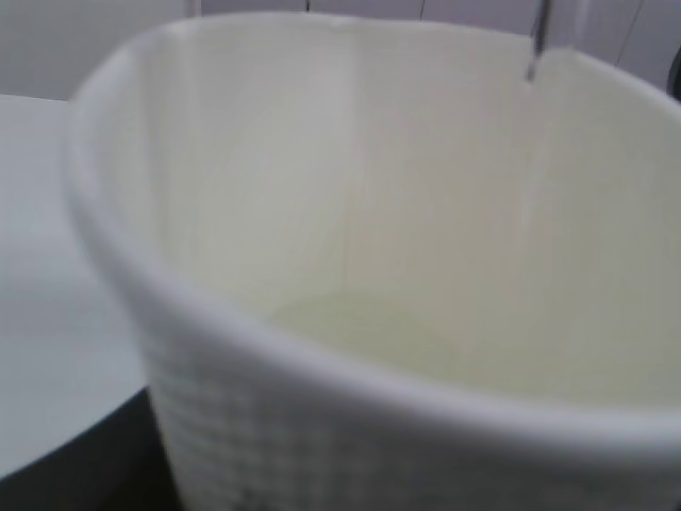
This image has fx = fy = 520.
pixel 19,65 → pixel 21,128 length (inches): 8
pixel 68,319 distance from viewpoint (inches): 11
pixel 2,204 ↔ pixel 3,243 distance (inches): 2
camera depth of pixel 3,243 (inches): 13
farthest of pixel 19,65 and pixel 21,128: pixel 19,65
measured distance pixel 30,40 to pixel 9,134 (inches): 9
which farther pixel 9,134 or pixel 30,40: pixel 30,40
